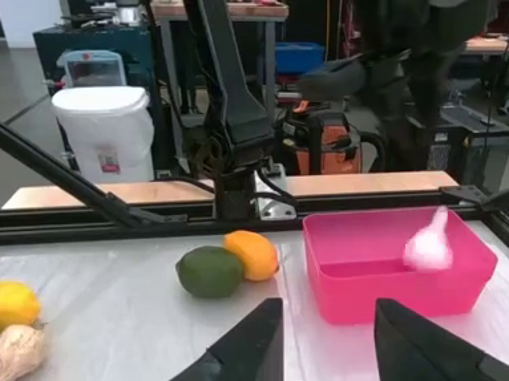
How far should you strafe to line up with the garlic bulb at pixel x=17, y=356, in millimetres? Reply in plain English.
Seen from the wrist camera, the garlic bulb at pixel x=17, y=356 is offset from the fingertips by 243 millimetres to the left.
To center the gripper on the bright pink basket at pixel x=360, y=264, go left or right? Reply in plain English.
Relative to the gripper, the bright pink basket is on the right.
the green fruit at pixel x=210, y=267 less than 290 millimetres from the end effector fingertips
No
The bright pink basket: still ahead of the fingertips after they advance 200 millimetres in the direction they face?
Yes
